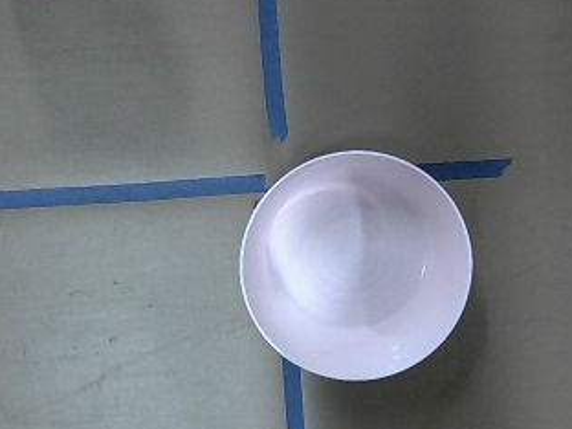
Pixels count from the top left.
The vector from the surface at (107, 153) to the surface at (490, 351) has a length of 10 in.
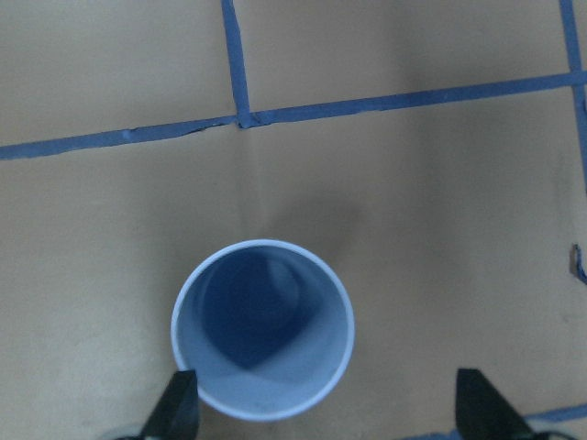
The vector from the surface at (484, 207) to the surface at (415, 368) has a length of 5 in.
